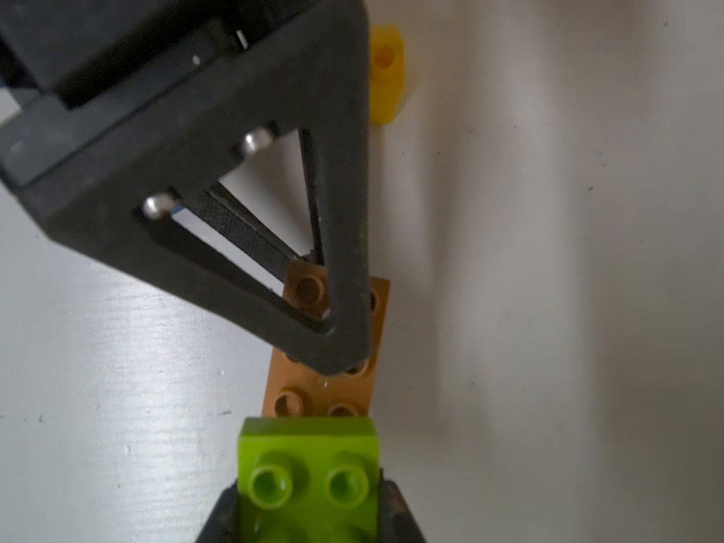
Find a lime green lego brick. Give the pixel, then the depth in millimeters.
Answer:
(310, 525), 82 millimeters

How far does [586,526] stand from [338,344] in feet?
0.466

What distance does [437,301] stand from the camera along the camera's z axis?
0.170m

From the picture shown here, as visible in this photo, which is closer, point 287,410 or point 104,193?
point 104,193

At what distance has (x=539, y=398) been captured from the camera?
17.3cm

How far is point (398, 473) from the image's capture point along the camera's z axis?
0.165 metres

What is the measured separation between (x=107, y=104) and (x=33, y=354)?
146 millimetres

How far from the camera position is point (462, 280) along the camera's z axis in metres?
0.171

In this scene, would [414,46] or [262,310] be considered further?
[414,46]

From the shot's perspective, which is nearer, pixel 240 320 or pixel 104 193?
pixel 104 193

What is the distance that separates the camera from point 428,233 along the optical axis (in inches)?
6.71

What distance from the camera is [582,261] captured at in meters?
0.177

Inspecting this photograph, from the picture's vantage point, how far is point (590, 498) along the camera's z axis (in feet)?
0.572

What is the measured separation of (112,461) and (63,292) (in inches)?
2.80

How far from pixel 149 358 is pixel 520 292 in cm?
15.6

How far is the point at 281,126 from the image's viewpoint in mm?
71

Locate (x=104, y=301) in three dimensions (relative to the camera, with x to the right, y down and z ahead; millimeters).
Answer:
(-111, 12, 153)

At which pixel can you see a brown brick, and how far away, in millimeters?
(338, 391), 113 millimeters

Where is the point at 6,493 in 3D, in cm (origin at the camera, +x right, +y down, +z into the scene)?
(-15.4, 9.0, 14.5)
